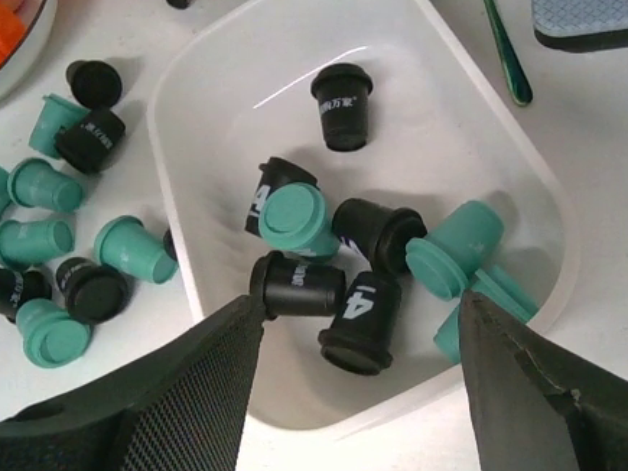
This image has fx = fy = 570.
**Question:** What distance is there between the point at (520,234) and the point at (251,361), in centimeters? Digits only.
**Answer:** 17.7

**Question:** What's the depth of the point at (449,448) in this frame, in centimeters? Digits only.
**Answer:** 25.1

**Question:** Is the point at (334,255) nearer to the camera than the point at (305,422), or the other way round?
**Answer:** point at (305,422)

